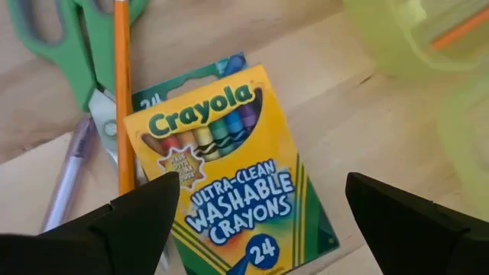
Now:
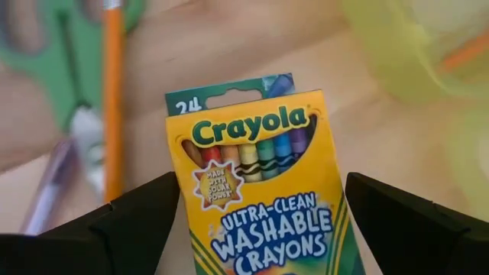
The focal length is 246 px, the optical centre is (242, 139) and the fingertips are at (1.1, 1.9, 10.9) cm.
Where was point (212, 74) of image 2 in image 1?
[210, 57]
